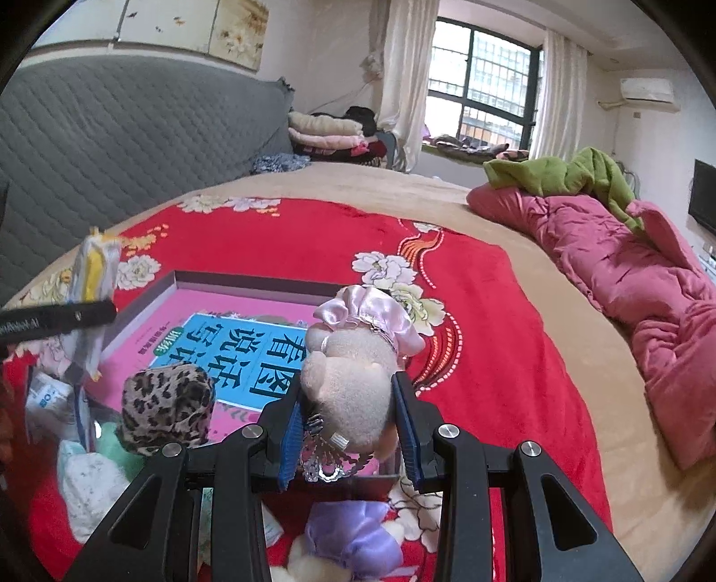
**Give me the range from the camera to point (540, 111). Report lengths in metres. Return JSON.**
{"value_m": 1.841}

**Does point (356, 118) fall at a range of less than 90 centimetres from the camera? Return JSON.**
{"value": false}

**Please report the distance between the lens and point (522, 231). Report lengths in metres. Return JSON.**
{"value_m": 0.814}

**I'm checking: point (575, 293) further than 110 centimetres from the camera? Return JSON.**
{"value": false}

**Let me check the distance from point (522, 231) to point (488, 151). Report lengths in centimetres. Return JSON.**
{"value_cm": 220.4}

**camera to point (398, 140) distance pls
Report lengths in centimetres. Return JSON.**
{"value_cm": 224.8}

